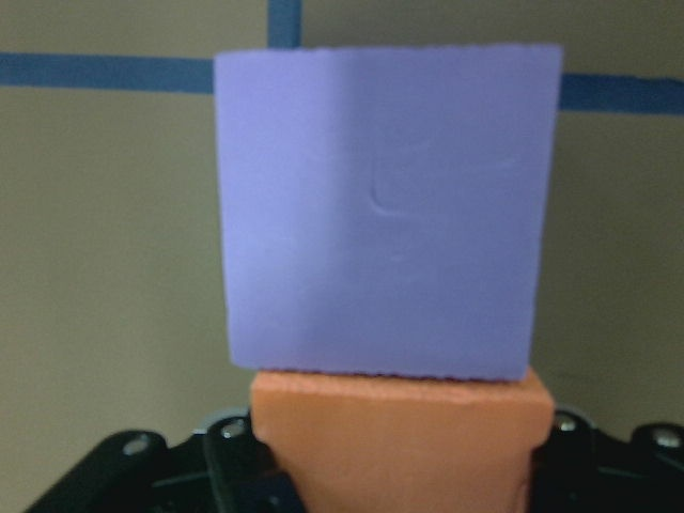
Q: The surface at (538, 374) is how far from the surface at (215, 388)?
A. 4 in
B. 9 in
A: A
Q: depth from camera for the surface at (193, 388)
A. 7 in
B. 4 in
A: A
Q: Tell me if the surface at (531, 135) is farther away than the surface at (11, 213).
A. No
B. Yes
A: A
Q: How far does the surface at (538, 374) lie from the point of view of this shot?
A. 6 in
B. 12 in
A: A
Q: From the camera, how far is the surface at (366, 203)?
A. 4 in
B. 2 in
A: A
Q: So how far away from us is the surface at (215, 388) in this picture?
A. 7 in
B. 2 in
C. 1 in
D. 4 in
A: A
Q: Not the pixel distance, the real one: how far is the surface at (193, 388) from the surface at (358, 377)?
A. 2 in
B. 4 in
A: B
Q: Estimate how far the surface at (11, 213) lies from the surface at (366, 203) in the physical scene.
A. 3 in
B. 6 in
C. 12 in
D. 25 in
A: B
